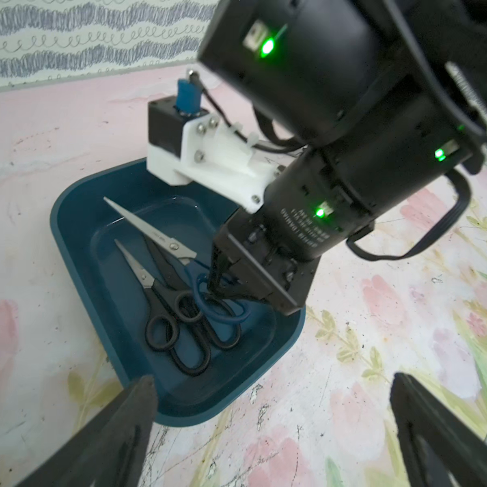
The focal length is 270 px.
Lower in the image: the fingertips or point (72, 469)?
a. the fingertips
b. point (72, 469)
b
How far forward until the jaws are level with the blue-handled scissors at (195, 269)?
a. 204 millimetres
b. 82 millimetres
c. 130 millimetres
a
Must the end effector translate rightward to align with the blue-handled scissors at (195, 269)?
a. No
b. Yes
a
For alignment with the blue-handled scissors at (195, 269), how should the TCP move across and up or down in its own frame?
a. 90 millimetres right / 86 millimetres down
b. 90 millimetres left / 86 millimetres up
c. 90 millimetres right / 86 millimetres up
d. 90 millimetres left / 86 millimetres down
d
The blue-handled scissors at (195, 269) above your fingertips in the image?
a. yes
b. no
a
